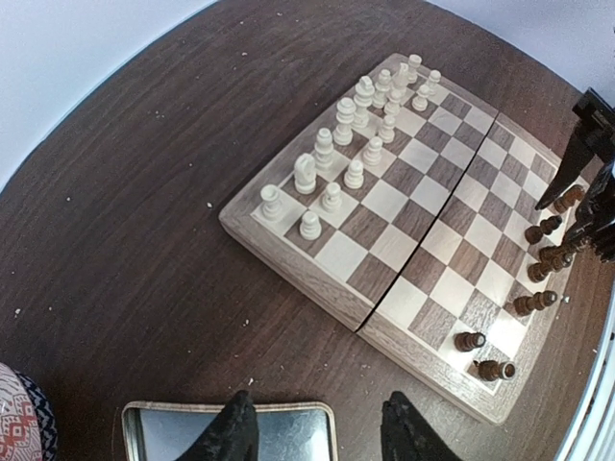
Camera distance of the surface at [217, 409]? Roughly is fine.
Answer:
approx. 21 centimetres
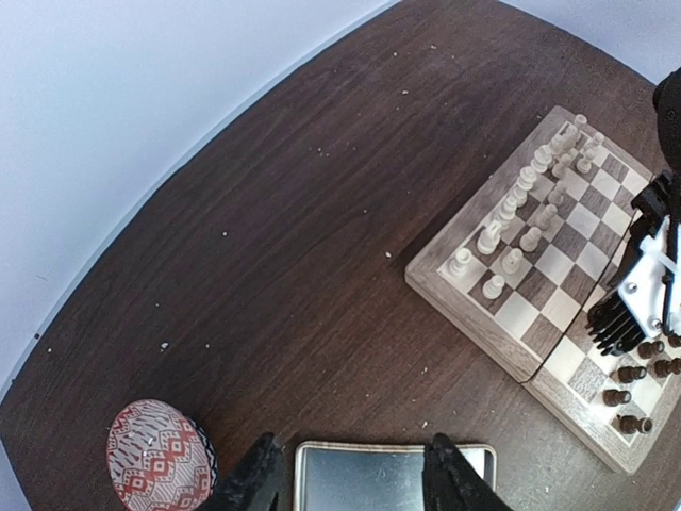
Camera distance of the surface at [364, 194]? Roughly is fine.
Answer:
approx. 37 centimetres
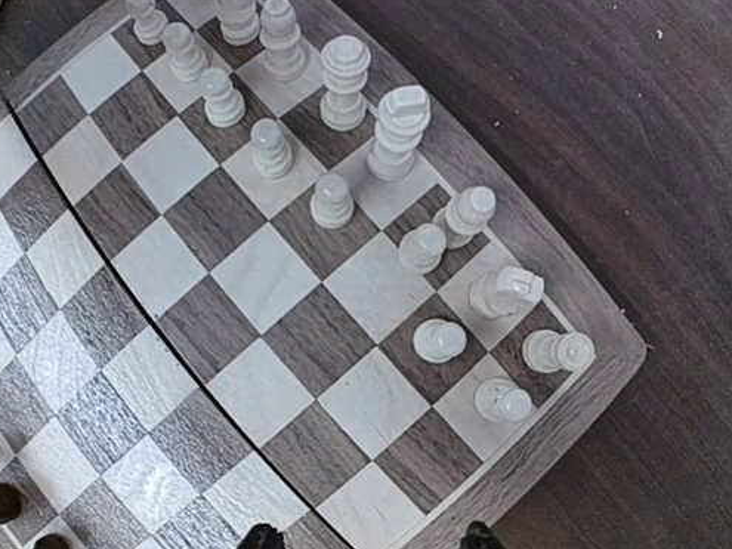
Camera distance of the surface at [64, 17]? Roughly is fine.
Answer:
approx. 22 centimetres
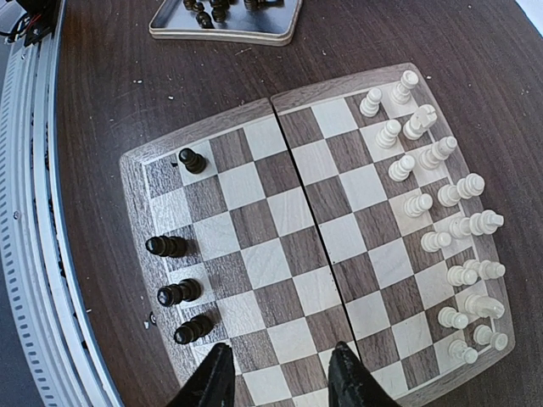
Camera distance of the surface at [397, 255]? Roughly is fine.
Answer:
approx. 20 centimetres
